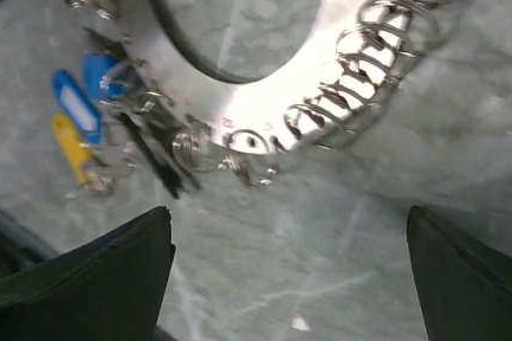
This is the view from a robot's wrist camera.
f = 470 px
Tool tip moves 58 millimeters along its heading. Still short of the blue-tagged key located at (72, 97) afterwards? Yes.
how far left-right is the blue-tagged key located at (72, 97) relative to the hand
Use millimeters. Use a full sentence. The side-to-side move that centers the gripper on the blue-tagged key located at (72, 97) is 123 millimeters to the left.
